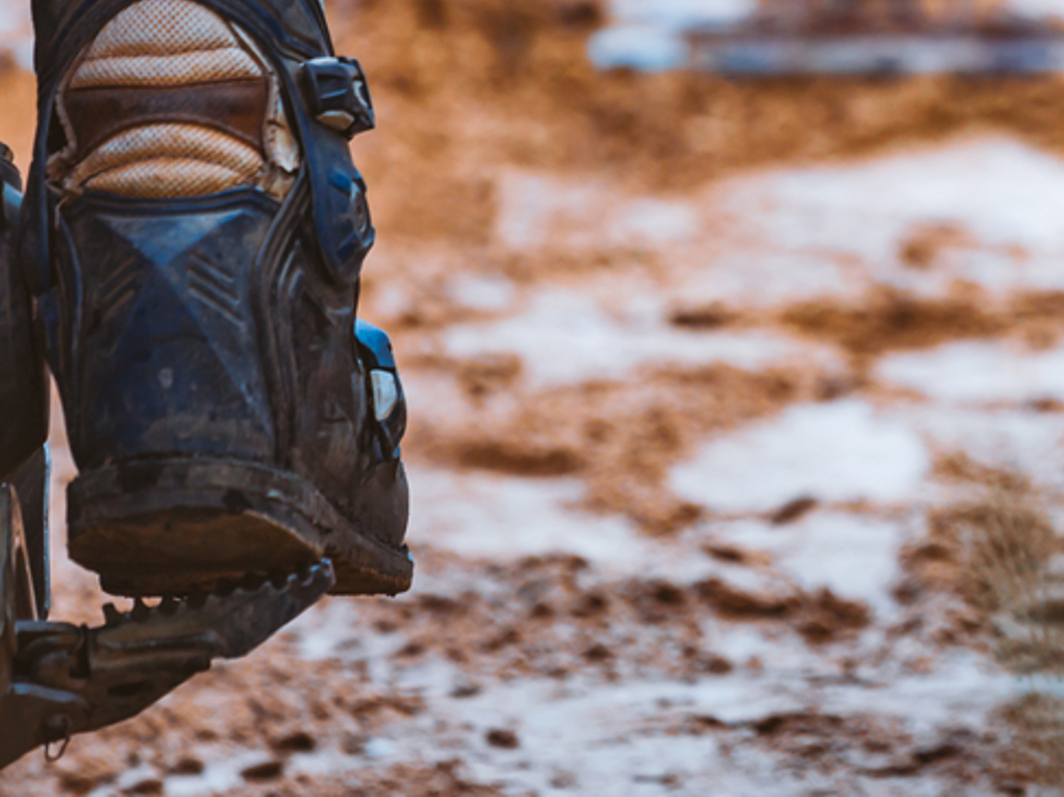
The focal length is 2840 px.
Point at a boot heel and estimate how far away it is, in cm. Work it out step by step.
Location: (215, 529)
Edge pixels: (66, 512), (411, 560)
Span in the image = sqrt((411 - 66)^2 + (560 - 512)^2) = 348 px
Physical span: about 10.9 cm
Distance from the camera = focal length * physical span / span in the image = 2840 * 10.9 / 348 = 89.0 cm
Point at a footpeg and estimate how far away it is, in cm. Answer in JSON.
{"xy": [132, 658], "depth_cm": 91.1}
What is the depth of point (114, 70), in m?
0.93
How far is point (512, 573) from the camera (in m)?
1.44
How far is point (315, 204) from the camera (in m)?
0.94
